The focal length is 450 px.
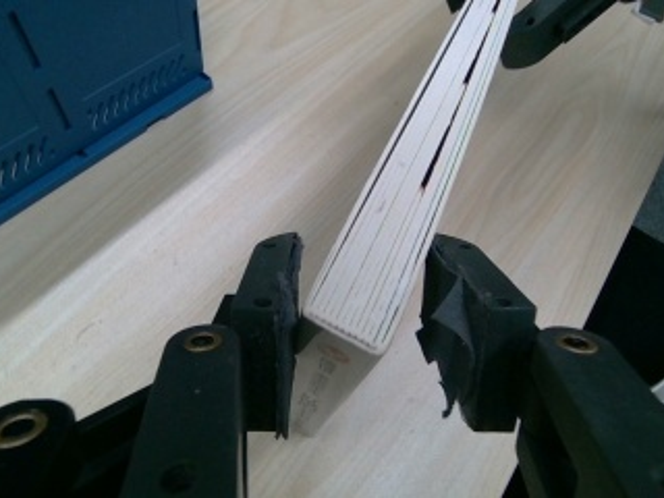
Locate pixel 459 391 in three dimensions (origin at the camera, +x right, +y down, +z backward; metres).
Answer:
(0.022, 0.024, -0.078)

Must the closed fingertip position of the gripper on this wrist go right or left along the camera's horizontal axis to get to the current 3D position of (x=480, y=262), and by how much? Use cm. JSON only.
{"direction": "right", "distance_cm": 2.1}

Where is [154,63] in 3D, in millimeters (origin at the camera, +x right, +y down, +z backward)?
(-90, -94, -226)

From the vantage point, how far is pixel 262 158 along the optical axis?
0.809 ft

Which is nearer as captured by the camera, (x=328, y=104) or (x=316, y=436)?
(x=316, y=436)

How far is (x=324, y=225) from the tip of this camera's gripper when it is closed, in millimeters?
122

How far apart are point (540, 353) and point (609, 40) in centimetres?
38.0

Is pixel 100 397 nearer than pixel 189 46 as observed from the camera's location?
Yes

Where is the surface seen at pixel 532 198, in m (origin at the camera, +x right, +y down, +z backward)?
(0.117, -0.030, -0.265)

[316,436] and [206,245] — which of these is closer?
[316,436]

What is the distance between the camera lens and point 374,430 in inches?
7.53

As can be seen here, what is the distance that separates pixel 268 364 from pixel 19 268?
0.18 metres

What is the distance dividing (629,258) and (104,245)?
338 mm

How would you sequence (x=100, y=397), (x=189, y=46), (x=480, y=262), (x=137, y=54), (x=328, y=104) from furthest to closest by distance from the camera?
(x=328, y=104)
(x=189, y=46)
(x=137, y=54)
(x=100, y=397)
(x=480, y=262)

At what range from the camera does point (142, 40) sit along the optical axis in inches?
8.30

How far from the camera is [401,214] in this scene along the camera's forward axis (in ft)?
0.32

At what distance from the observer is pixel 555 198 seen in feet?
0.88

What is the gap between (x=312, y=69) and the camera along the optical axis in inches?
11.21

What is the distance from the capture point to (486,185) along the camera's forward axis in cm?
26.3

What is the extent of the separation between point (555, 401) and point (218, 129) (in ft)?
0.75

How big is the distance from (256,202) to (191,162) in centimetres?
4.1

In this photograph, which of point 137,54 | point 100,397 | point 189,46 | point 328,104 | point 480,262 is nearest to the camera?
point 480,262

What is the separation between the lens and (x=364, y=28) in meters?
0.31

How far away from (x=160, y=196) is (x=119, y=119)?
0.05m

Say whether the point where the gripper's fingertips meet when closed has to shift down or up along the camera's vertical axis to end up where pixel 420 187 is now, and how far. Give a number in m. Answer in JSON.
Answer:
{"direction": "up", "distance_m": 0.021}

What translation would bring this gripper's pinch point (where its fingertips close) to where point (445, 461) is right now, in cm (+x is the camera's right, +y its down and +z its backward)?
(4.0, 8.3, -7.7)

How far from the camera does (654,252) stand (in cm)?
33.4
